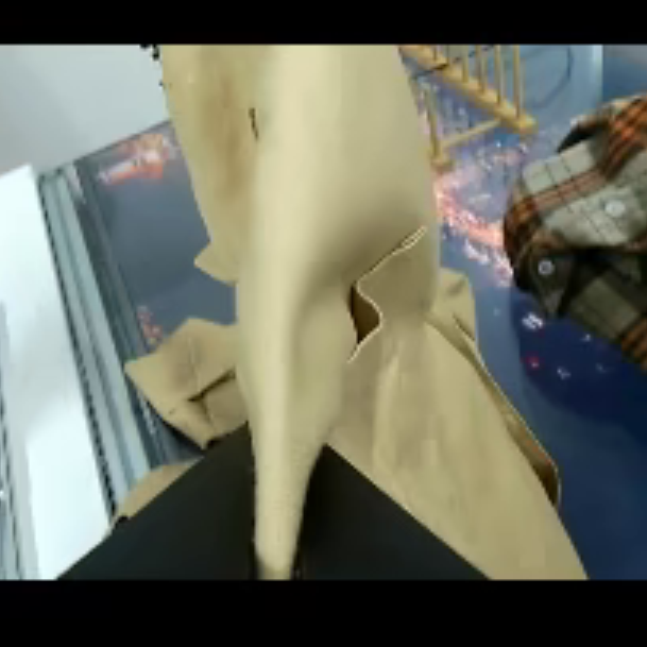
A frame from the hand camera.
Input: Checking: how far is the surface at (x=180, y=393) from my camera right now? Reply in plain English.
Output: 26.2 inches.
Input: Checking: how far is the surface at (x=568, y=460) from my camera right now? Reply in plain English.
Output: 21.4 inches.
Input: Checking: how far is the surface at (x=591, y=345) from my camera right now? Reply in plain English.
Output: 24.2 inches.
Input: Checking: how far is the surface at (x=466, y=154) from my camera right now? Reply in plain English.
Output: 33.5 inches.
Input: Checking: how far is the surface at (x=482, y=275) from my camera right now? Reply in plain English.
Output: 27.6 inches.
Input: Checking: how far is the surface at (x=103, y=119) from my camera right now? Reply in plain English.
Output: 45.3 inches.
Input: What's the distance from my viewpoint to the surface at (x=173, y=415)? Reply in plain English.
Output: Roughly 25.5 inches.
